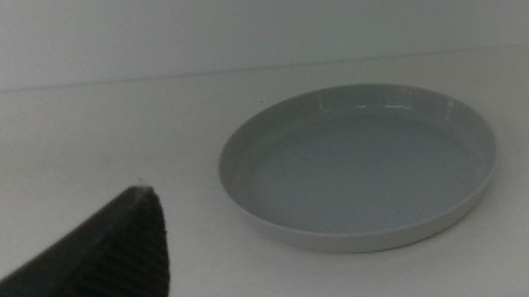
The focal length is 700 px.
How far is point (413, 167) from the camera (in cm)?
48.1
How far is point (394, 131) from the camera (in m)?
0.524
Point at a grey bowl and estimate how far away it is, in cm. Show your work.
Pixel: (353, 168)
Endpoints: (220, 167), (492, 167)
Apparent size = 492 − 220 = 272 px
Real size ≈ 18.1 cm
Distance from the camera = focal length × real size ÷ apparent size = 700 × 18.1 ÷ 272 = 46.6 cm
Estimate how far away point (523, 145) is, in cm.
50.8
